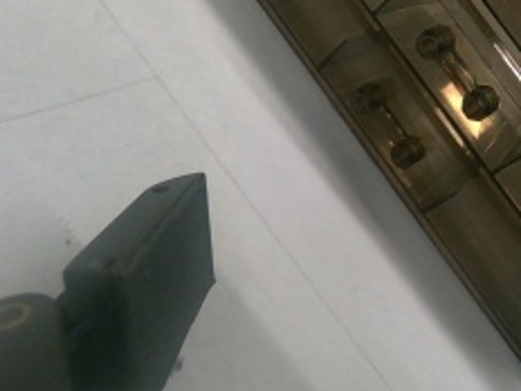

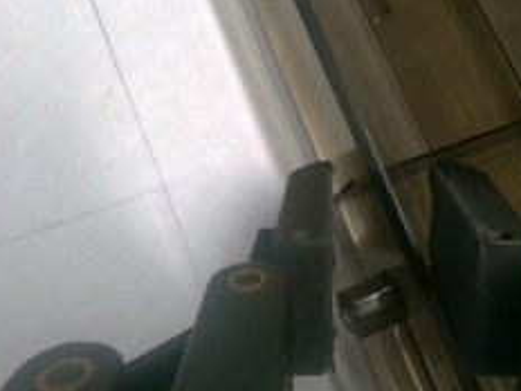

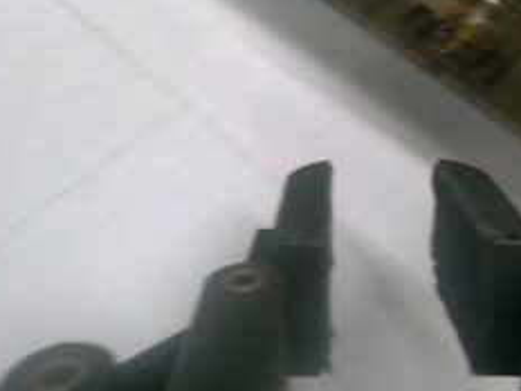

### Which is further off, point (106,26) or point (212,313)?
Point (106,26).

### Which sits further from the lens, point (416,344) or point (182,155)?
Point (182,155).

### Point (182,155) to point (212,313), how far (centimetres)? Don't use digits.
Nine centimetres.

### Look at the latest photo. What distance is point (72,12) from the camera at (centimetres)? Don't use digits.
Eighteen centimetres.

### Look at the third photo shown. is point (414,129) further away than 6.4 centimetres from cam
Yes.

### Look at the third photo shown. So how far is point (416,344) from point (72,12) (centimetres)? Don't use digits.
Sixteen centimetres.

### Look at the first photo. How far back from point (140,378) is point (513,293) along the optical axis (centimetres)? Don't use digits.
Ten centimetres.

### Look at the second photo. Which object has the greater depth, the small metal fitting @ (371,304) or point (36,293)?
Point (36,293).

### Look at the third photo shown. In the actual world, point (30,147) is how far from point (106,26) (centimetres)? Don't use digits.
Five centimetres.

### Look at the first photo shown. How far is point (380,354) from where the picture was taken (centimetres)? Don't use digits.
Fifteen centimetres.

